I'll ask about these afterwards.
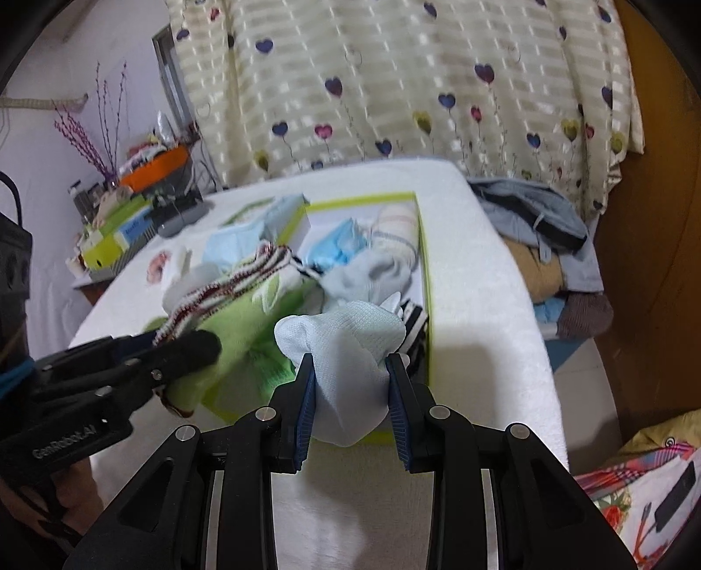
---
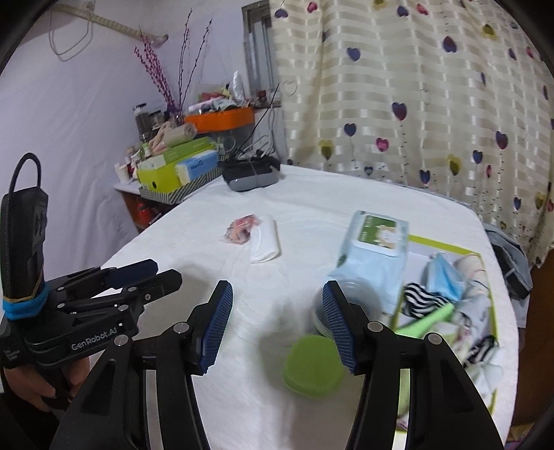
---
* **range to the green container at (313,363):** 14.5 cm
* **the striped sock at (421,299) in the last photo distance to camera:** 19.9 cm
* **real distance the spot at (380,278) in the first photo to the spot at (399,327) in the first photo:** 7.8 cm
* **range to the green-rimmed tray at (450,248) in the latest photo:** 25.7 cm
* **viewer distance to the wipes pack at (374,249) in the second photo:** 22.8 cm
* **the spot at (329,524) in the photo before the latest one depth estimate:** 11.5 cm
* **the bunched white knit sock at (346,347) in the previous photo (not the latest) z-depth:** 10.4 cm
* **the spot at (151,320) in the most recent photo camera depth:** 24.9 cm
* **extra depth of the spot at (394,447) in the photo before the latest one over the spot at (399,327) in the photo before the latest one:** 2.2 cm
